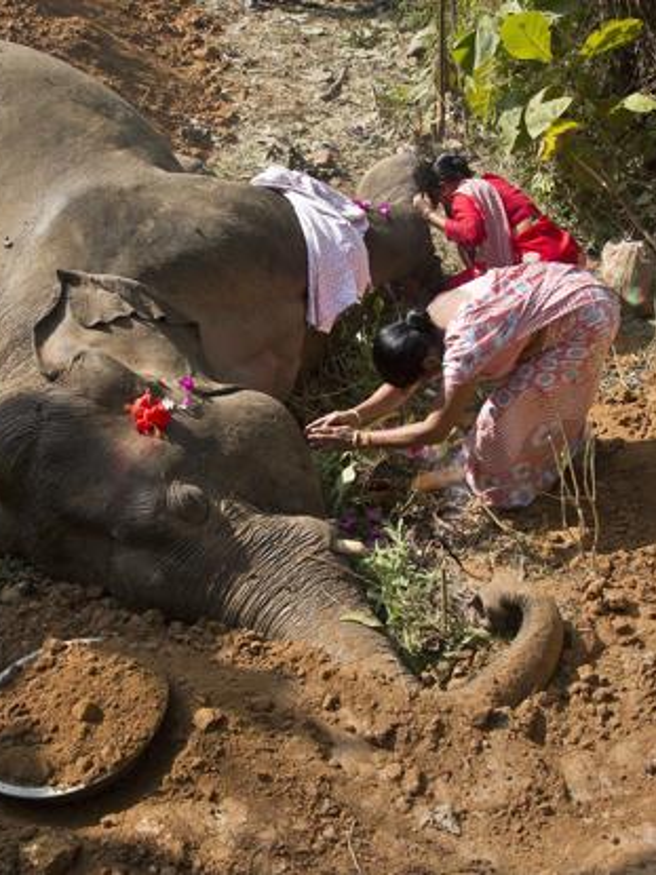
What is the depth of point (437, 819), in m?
3.422
